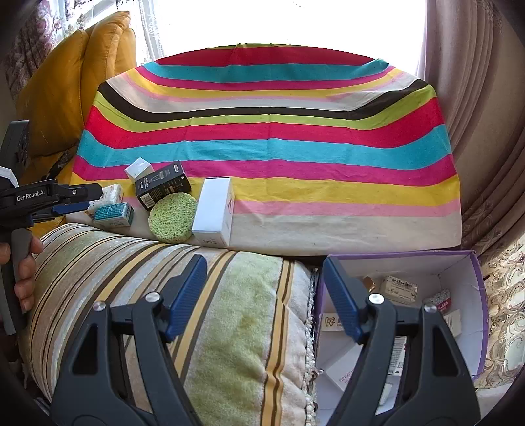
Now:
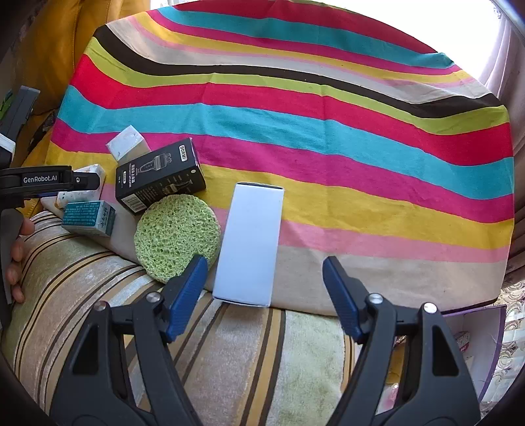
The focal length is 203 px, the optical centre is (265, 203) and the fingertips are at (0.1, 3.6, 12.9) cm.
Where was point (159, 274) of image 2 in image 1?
[164, 235]
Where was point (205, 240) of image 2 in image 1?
[190, 213]
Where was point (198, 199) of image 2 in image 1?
[186, 193]
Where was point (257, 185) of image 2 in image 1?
[216, 178]
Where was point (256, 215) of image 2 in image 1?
[215, 191]
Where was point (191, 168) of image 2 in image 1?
[181, 175]
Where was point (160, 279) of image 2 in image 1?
[164, 238]
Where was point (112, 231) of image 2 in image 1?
[131, 222]
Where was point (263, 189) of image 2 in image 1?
[219, 179]
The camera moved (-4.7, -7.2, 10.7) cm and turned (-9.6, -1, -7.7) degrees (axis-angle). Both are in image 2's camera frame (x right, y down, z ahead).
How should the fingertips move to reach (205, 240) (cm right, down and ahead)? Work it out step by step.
In image 1: (190, 213)
Lens distortion: small
Corrected for the turn = (190, 213) rotated by (9.6, 1, 7.7) degrees = (195, 169)
Parallax in y = 169 - 240 = -71 px
Pixels from centre = 169 - 203 = -34 px
Depth = (focal length × move down - pixels from centre × move ahead) / parallax = (203 × (-7.2) - (-34) × 10.7) / (-71) = (-1461.6 - (-363.8)) / (-71) = -1097.8 / (-71) = 15.5 cm
Right of the camera ≈ -4.8 cm
Down from the camera ≈ 3.0 cm
From the fingertips = (right, down, depth) - fingertips = (-4.8, 3.0, 15.5) - (0.1, 3.6, 12.9) = (-4.9, -0.6, 2.6) cm
Between the fingers? no
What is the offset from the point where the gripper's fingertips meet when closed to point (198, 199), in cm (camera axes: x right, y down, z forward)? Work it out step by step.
In image 1: (186, 193)
Lens distortion: small
Corrected for the turn = (186, 193) rotated by (9.6, 1, 7.7) degrees = (192, 148)
Parallax in y = 148 - 199 = -51 px
Pixels from centre = 148 - 203 = -55 px
Depth = (focal length × move down - pixels from centre × move ahead) / parallax = (203 × (-7.2) - (-55) × 10.7) / (-51) = (-1461.6 - (-588.5)) / (-51) = -873.1 / (-51) = 17.1 cm
Right of the camera ≈ -5.9 cm
Down from the camera ≈ -0.4 cm
From the fingertips = (right, down, depth) - fingertips = (-5.9, -0.4, 17.1) - (0.1, 3.6, 12.9) = (-6.0, -4.0, 4.2) cm
Between the fingers? no
